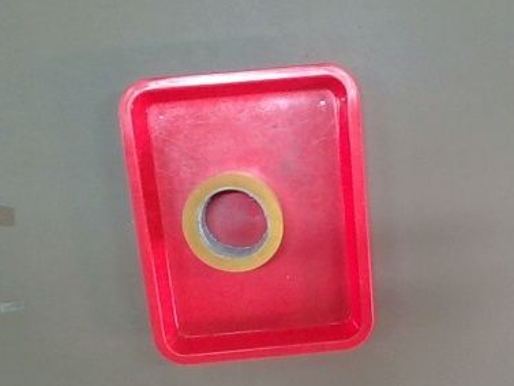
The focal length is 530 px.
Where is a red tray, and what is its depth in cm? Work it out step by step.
Position in the image: (240, 154)
Edges: (236, 73), (260, 356)
Size in pixels = √((260 - 236)² + (356 - 73)²) = 284 px
True size ≈ 33.0 cm
Depth = focal length · true size / size in pixels = 530 · 33.0 / 284 = 61.6 cm
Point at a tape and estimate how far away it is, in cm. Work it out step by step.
Position in the image: (224, 257)
Edges: (233, 172), (233, 272)
Size in pixels = 272 - 172 = 100 px
True size ≈ 11.2 cm
Depth = focal length · true size / size in pixels = 530 · 11.2 / 100 = 59.4 cm
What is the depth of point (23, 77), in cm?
58.9
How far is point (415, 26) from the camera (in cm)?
59.3
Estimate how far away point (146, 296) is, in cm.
64.8
